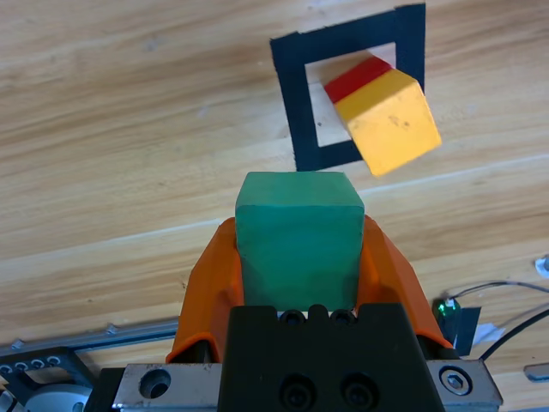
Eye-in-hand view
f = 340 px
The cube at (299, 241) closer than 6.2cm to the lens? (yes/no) no
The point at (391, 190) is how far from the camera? 28.8cm
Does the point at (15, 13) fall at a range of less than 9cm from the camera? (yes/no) no
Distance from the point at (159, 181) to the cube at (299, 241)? 20.2cm
